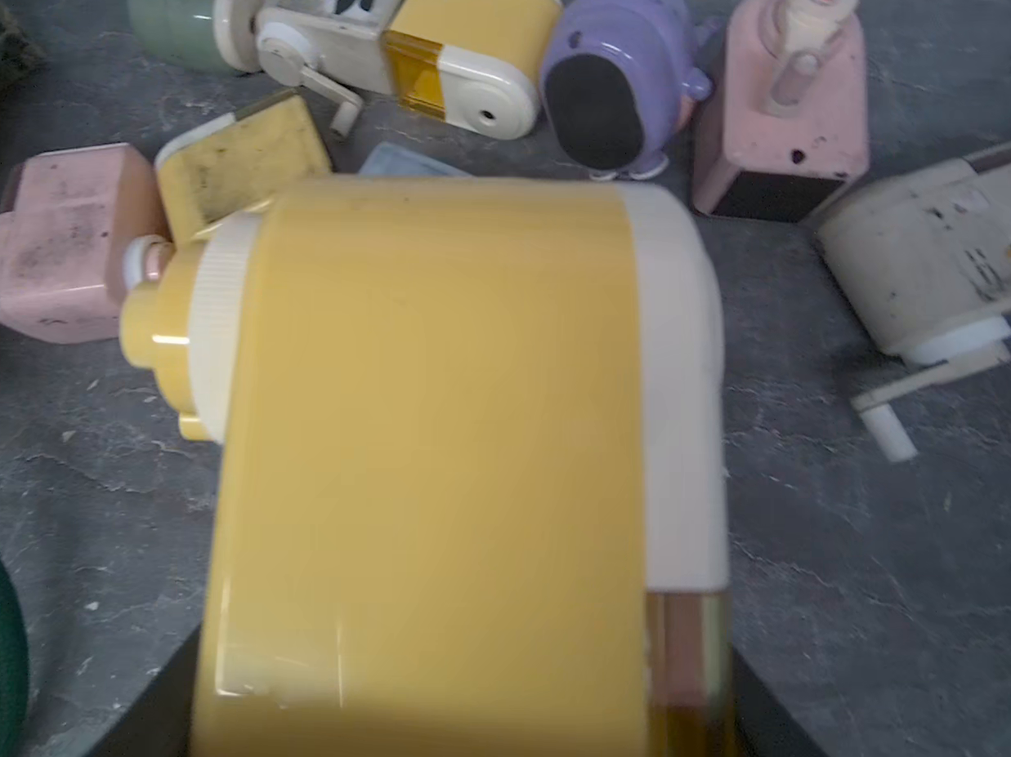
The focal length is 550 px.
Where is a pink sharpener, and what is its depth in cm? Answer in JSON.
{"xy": [76, 242], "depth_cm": 24.9}
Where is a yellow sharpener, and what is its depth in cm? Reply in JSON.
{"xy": [468, 31], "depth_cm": 28.7}
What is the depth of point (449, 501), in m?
0.064
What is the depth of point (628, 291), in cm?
6.8
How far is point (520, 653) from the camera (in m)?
0.060
